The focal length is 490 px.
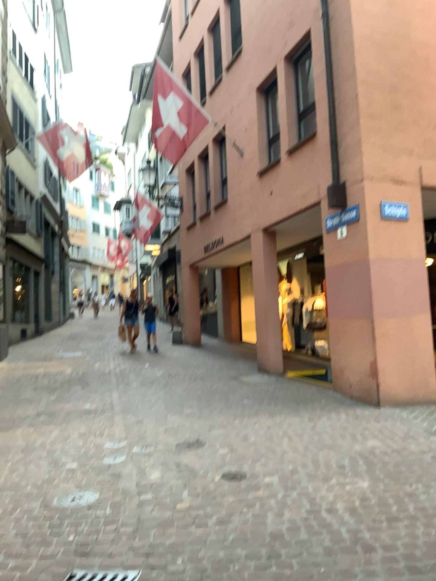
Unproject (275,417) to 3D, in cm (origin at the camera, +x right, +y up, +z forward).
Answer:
(57, -133, 484)

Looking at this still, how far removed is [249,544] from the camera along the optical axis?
8.68 feet

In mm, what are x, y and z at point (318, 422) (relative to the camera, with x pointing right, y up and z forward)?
(956, -1308, 4609)

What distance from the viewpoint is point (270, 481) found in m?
3.61

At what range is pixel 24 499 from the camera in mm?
3377

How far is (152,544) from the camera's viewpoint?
2.69 meters

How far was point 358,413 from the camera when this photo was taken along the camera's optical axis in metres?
4.76

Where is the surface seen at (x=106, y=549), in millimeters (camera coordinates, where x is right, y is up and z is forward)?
(-599, -1440, 2641)

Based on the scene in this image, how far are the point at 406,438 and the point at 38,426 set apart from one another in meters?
3.47

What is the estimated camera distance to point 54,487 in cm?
363

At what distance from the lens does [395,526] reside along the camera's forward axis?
111 inches

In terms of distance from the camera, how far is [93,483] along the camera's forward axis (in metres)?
3.76

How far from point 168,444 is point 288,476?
48.5 inches

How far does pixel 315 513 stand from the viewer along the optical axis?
119 inches
